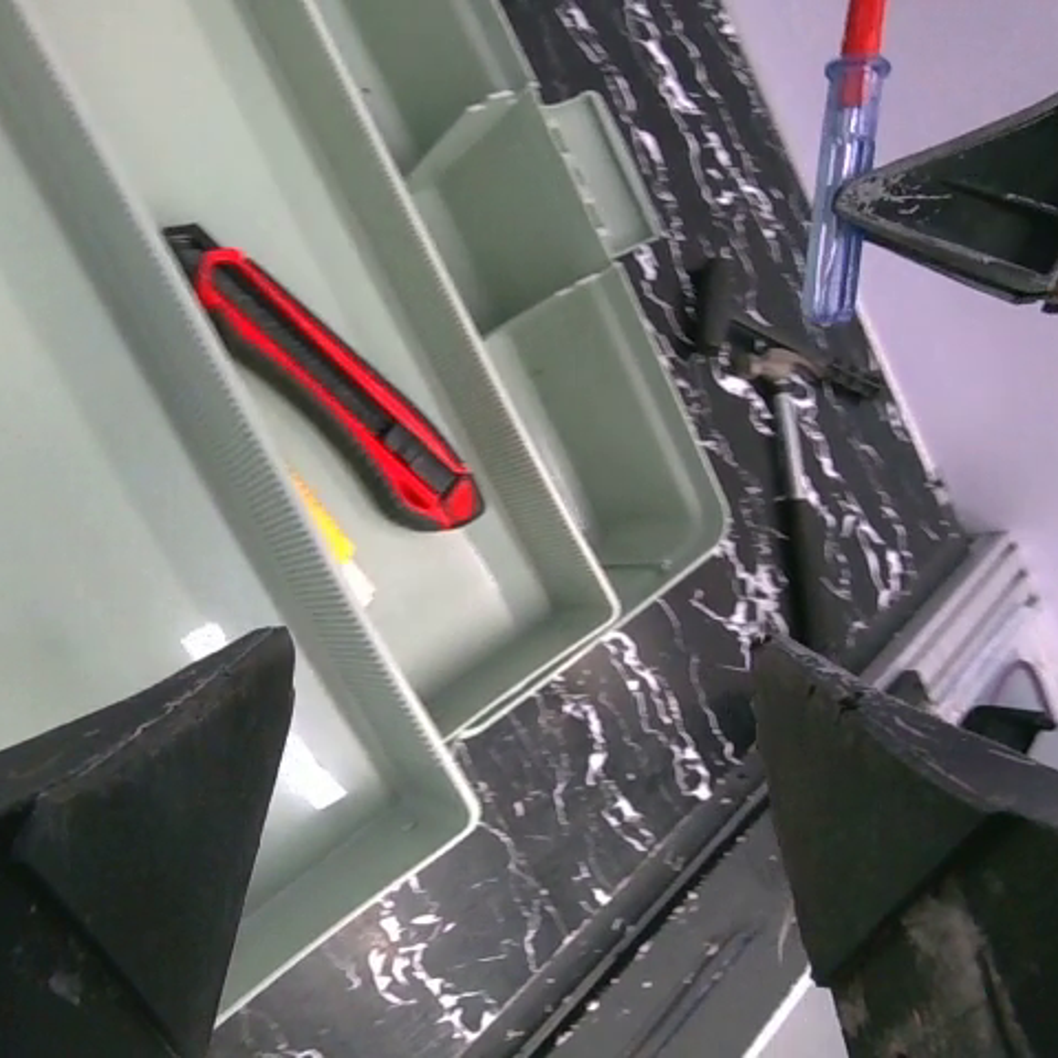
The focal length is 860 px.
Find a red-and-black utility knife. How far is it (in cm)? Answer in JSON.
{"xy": [419, 479], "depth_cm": 34.8}
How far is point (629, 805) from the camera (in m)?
0.565
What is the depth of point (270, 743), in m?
0.136
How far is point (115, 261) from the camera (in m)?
0.241
